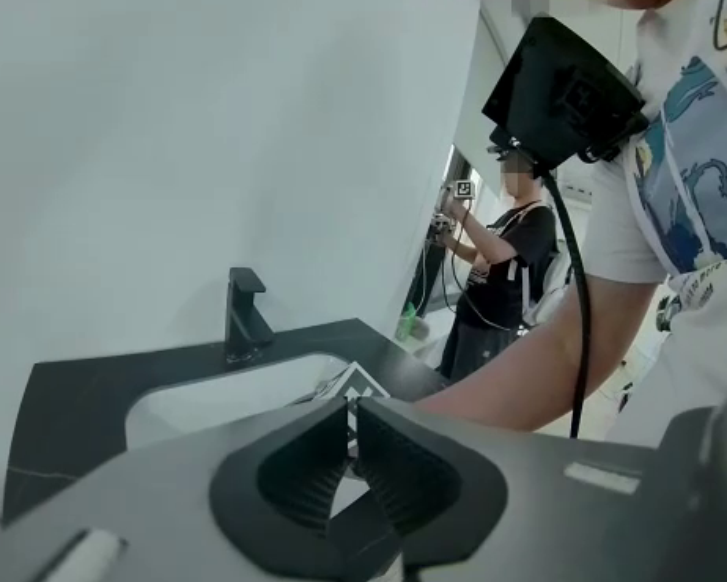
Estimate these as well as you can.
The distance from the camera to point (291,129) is 15.5 in.
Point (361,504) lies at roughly 10.2 in from the camera.
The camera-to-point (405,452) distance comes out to 2.9 in.
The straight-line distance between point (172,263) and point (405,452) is 17.5 in.
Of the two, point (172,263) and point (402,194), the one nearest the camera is point (172,263).
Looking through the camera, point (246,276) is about 15.5 in away.
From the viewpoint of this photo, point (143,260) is 11.8 in away.
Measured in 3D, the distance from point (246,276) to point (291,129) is 11.6 in.
